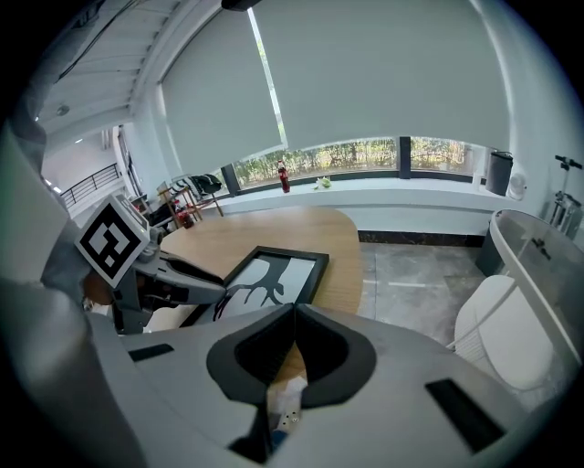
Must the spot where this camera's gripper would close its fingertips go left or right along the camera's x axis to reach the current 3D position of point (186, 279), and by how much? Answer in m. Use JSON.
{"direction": "left", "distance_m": 0.130}

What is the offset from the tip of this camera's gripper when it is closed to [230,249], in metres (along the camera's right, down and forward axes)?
(-0.156, -0.014, 0.225)

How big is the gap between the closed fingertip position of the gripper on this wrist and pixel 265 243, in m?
0.223

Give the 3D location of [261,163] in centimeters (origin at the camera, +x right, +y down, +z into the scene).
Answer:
(-35.8, -77.4, 137.6)

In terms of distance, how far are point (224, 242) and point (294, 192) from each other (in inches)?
30.66

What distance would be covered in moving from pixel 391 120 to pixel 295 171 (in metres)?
0.918

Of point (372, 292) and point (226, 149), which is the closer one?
point (372, 292)

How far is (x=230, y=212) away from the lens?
140.5 centimetres

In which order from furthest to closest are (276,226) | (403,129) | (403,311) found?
(403,129) → (403,311) → (276,226)

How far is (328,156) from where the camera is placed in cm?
110.2

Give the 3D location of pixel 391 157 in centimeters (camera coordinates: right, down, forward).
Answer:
(78.2, -61.9, 89.0)

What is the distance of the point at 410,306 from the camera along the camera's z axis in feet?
1.694

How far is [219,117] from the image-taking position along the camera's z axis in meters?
1.061

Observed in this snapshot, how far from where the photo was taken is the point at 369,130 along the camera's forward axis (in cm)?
74.2

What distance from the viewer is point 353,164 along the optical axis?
1055mm

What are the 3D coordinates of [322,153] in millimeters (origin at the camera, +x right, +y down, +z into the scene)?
(245, -711, 1091)

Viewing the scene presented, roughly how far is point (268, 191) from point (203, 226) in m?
0.884

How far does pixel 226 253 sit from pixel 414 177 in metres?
1.278

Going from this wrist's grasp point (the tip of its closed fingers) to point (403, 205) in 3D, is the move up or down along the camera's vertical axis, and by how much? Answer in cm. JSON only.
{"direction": "up", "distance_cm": 23.6}

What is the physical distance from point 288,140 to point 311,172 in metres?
0.363

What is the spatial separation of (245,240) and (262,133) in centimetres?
113.6

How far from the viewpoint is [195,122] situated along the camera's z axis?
1172 millimetres

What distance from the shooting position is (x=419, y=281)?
59.1 cm

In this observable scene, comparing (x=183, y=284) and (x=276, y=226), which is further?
(x=276, y=226)

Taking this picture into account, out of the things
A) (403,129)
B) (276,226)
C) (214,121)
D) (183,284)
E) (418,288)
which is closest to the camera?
(183,284)

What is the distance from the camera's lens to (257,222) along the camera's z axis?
0.452m

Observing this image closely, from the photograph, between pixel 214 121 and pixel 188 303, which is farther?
pixel 214 121
